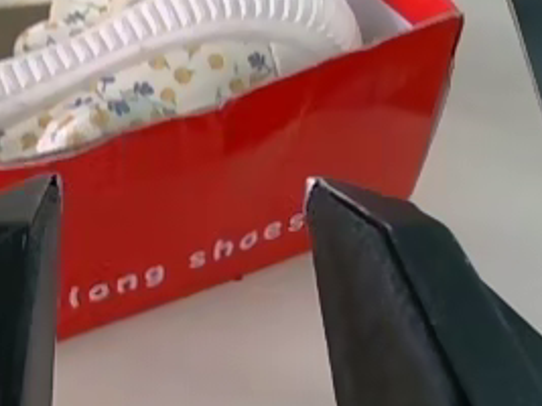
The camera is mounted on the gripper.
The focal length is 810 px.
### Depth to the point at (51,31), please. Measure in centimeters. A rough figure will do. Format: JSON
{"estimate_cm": 22}

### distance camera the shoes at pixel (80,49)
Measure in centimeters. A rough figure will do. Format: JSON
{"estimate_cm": 20}

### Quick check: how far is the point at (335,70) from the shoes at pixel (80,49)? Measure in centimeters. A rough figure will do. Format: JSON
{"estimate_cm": 6}

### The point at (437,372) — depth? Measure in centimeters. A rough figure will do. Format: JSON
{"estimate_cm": 7}

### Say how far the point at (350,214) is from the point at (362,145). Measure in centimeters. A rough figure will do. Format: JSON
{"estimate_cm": 13}

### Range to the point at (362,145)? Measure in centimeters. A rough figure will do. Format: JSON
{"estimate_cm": 22}

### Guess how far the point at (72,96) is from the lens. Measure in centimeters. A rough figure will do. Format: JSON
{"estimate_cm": 20}

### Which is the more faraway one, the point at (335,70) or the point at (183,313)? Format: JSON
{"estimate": "point at (183,313)"}

